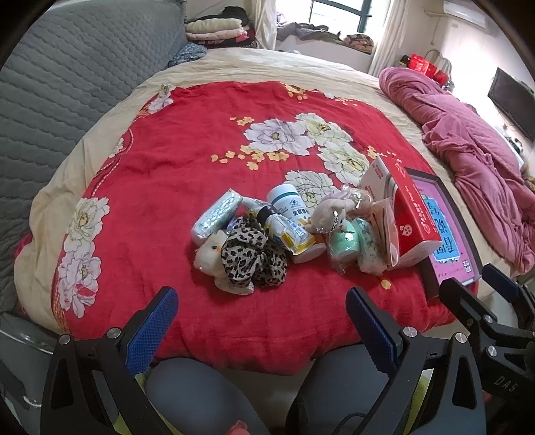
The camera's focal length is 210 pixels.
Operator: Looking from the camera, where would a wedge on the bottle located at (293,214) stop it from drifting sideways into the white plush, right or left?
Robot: left
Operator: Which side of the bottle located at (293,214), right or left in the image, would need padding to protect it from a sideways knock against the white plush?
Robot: left
